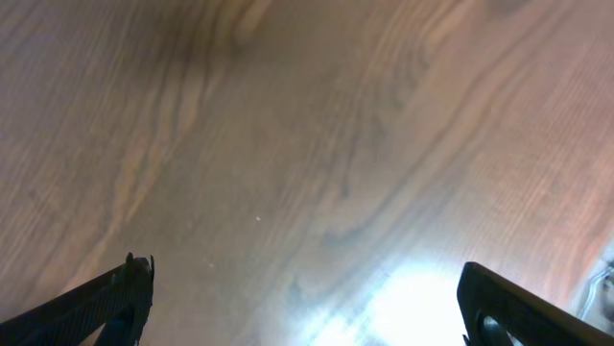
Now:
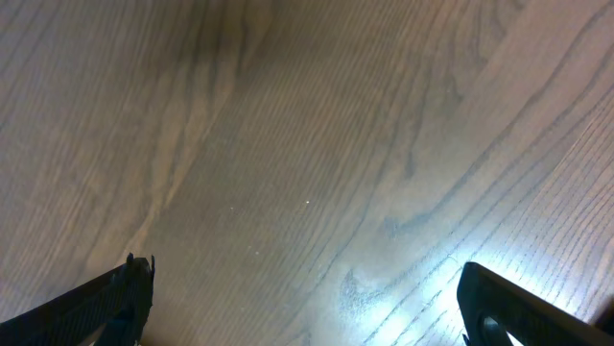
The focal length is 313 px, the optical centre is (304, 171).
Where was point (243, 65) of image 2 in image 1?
[204, 99]
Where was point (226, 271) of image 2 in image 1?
[182, 283]
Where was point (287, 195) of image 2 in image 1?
[240, 213]
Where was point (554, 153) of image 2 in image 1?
[456, 180]
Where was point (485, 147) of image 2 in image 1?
[405, 174]
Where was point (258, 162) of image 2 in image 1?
[215, 183]
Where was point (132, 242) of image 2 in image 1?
[90, 258]
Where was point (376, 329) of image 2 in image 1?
[317, 332]
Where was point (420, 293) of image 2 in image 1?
[354, 299]
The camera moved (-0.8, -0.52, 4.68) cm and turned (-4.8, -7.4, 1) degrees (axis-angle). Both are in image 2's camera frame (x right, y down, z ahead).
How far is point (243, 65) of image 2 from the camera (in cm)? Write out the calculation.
Same point in image 1: (204, 99)
Lens distortion: small
With the camera's turn undone = (204, 99) rotated by (4.8, 7.4, -1) degrees = (244, 75)
Shift in y = 75 - 65 = 10 px
Pixels from centre = 75 - 171 = -96 px
Depth = (focal length * move down - pixels from centre * move ahead) / shift = (313 * (-0.52) - (-96) * 4.68) / 10 = (-162.76 - (-449.28)) / 10 = 286.52 / 10 = 28.7 cm
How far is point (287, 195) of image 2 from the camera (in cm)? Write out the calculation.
Same point in image 1: (240, 213)
Lens distortion: small
With the camera's turn undone = (240, 213) rotated by (4.8, 7.4, -1) degrees = (282, 187)
Shift in y = 187 - 195 = -8 px, too small to triangulate
Depth by eye: about 28.9 cm
